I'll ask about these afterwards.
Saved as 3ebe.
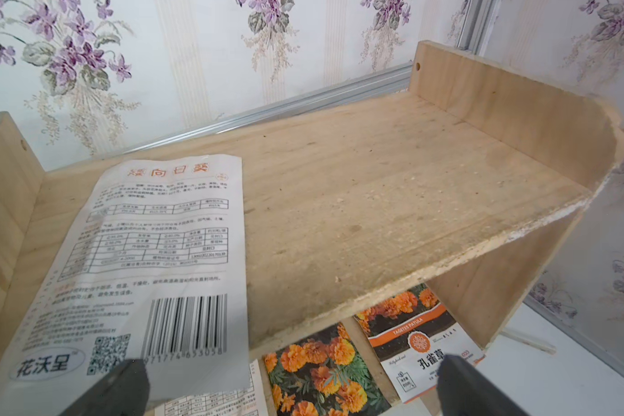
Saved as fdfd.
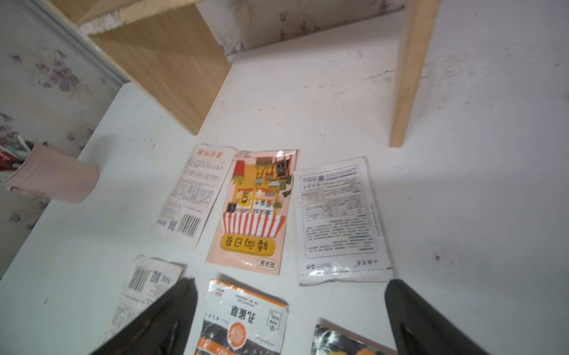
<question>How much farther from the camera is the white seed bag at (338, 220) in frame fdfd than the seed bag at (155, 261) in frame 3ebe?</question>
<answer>8.6 cm</answer>
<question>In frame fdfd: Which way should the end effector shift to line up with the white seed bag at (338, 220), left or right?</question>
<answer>Right</answer>
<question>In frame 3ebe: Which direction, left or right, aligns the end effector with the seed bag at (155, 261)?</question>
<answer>Left</answer>
